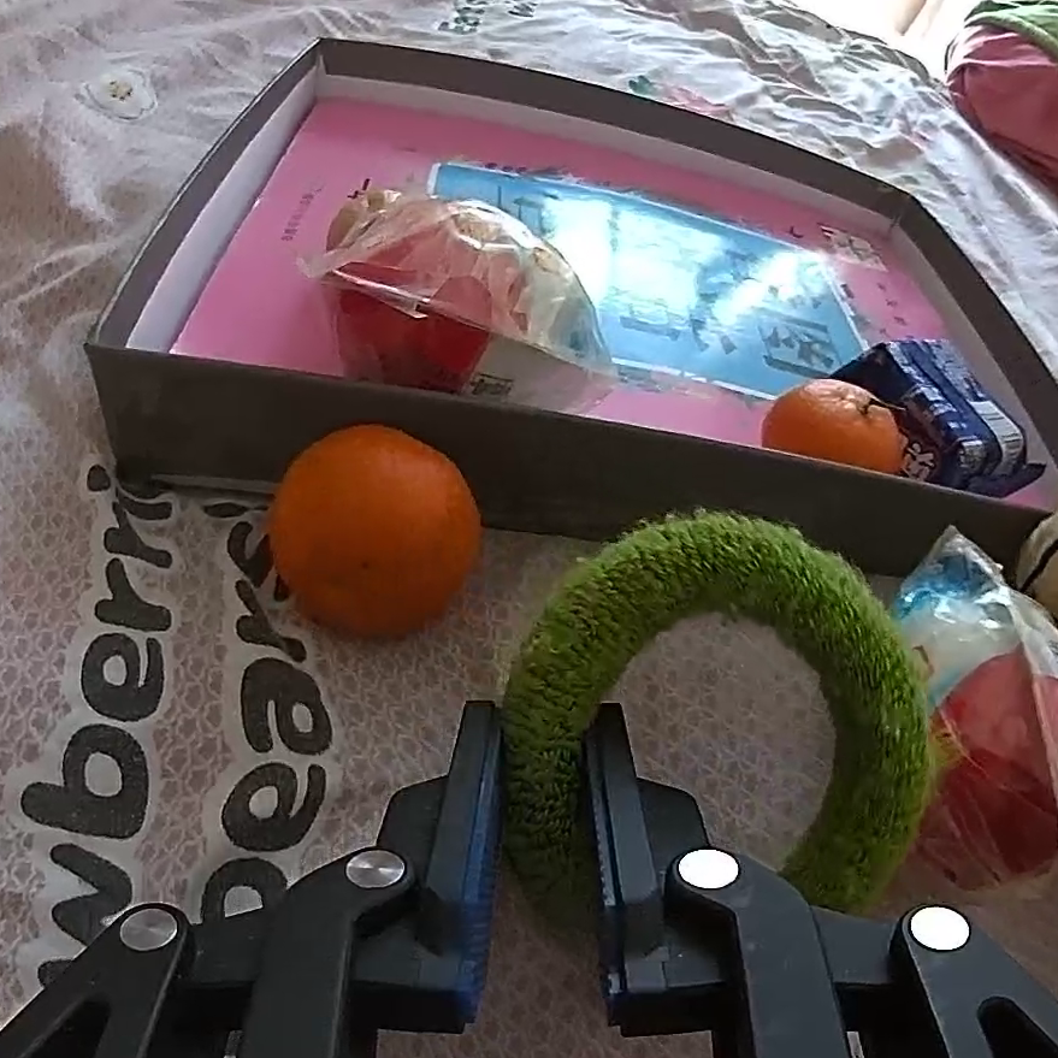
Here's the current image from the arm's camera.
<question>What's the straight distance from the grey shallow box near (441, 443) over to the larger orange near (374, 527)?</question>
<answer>I get 2.8 cm.</answer>
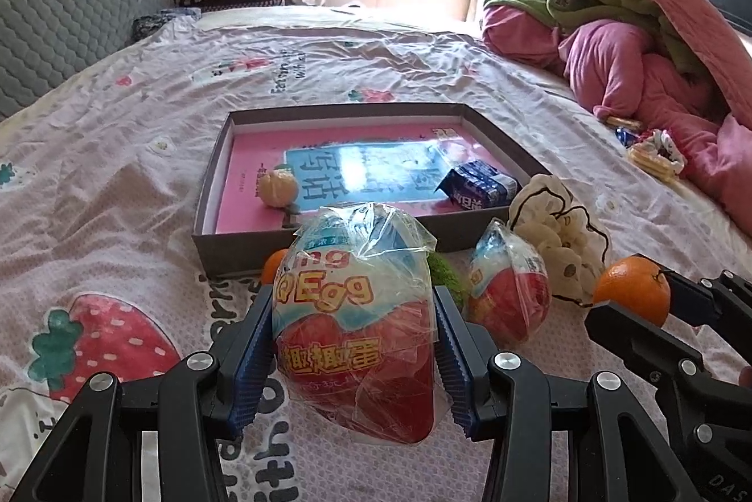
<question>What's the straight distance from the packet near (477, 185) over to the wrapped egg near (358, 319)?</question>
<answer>I get 21.6 cm.</answer>
